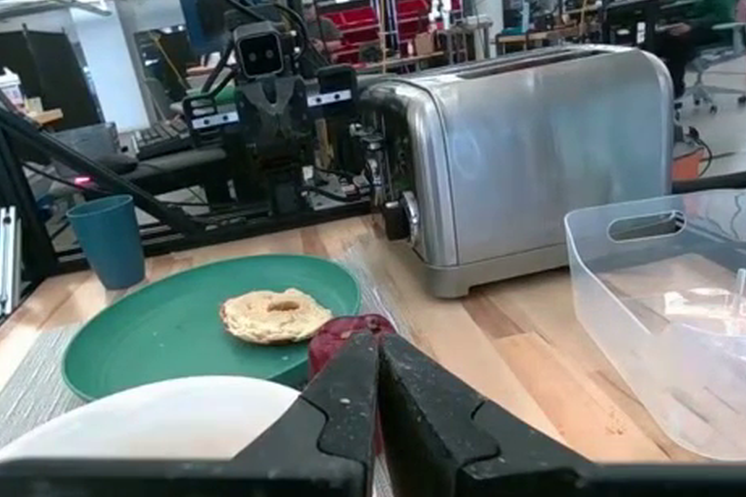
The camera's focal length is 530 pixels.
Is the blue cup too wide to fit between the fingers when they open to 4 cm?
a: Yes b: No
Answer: a
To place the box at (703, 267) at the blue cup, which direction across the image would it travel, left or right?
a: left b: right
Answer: a
